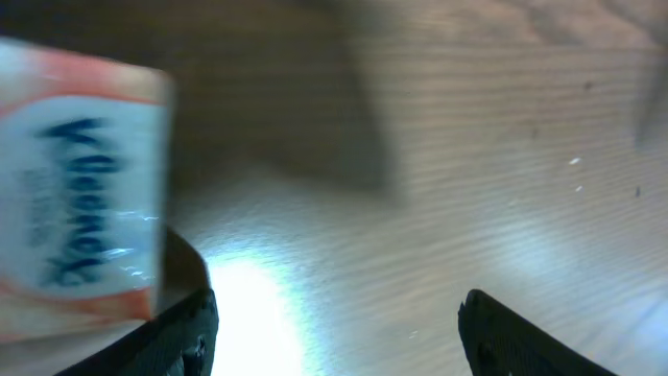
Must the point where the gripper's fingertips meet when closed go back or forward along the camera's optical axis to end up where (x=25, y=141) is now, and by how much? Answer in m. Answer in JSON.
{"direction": "back", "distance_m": 0.026}

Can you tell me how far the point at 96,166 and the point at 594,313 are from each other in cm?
29.1

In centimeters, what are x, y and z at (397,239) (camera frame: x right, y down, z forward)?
(2.3, 2.0, 13.0)

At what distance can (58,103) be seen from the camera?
71mm

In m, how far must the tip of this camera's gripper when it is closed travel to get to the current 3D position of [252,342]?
0.04

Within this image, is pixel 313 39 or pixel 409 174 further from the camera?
pixel 409 174

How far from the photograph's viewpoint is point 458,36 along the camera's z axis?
4.64 inches

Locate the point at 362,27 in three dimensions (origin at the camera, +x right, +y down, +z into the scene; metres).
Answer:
(0.008, -0.048, 0.101)

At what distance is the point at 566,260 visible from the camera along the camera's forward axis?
0.19 m

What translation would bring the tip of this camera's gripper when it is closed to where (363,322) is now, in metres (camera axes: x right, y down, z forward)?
(0.012, 0.019, 0.038)

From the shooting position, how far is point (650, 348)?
0.977 ft

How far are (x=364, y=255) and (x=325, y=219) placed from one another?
0.02 meters

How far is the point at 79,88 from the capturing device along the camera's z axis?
0.238 ft

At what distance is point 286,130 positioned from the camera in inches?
3.90

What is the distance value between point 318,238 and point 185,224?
0.04 metres

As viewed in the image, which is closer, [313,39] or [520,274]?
[313,39]

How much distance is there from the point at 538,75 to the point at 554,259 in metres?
0.10

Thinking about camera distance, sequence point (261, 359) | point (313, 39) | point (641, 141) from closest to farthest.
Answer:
1. point (313, 39)
2. point (261, 359)
3. point (641, 141)

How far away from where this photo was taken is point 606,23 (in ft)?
0.50

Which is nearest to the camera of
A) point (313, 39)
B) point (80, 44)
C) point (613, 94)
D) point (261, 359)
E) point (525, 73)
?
point (80, 44)

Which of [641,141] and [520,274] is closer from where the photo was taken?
[520,274]

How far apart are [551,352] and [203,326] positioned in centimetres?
8.2

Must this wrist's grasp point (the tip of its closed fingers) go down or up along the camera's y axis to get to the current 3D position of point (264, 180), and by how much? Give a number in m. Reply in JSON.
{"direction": "up", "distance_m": 0.036}

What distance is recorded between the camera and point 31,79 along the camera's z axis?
69 mm

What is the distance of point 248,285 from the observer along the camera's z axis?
0.11 meters

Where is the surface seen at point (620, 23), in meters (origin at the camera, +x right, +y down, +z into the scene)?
(0.134, -0.078, 0.158)
